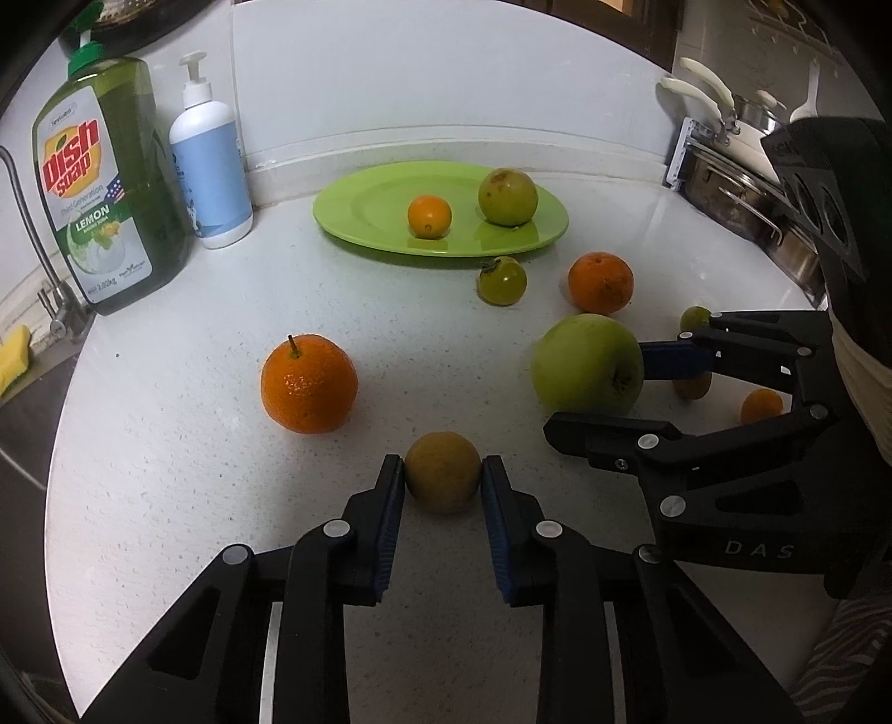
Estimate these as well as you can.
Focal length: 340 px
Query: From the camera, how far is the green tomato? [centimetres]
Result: about 18.4 centimetres
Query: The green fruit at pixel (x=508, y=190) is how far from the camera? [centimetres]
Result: about 22.7 centimetres
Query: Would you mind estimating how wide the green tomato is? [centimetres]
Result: about 2.8 centimetres
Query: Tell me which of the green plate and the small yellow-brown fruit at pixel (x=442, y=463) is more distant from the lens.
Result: the green plate
